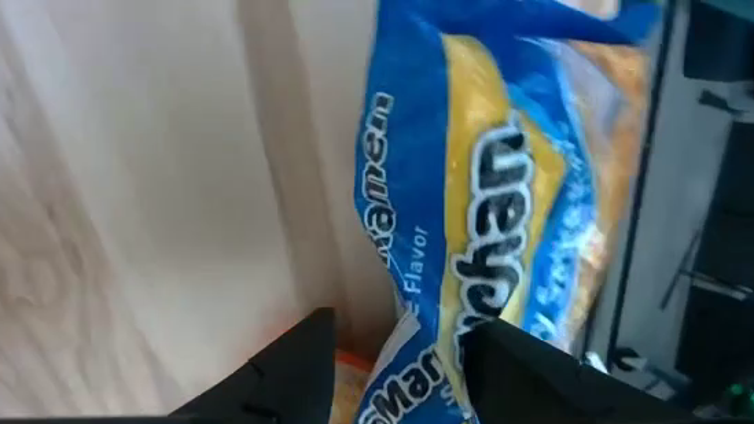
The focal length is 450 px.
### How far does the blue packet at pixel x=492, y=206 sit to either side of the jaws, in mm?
16 mm right

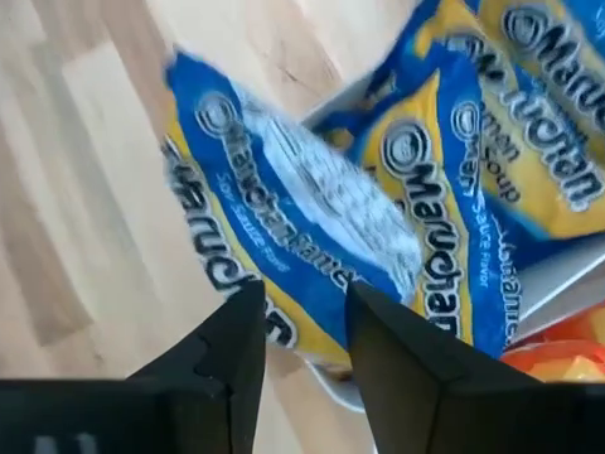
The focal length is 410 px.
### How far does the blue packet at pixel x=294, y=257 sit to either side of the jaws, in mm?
3 mm left

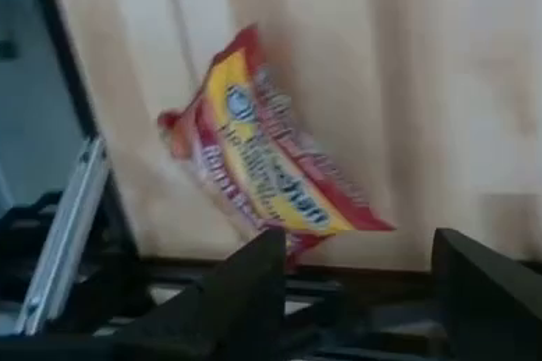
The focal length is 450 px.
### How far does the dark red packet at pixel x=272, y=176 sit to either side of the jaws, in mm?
38 mm left

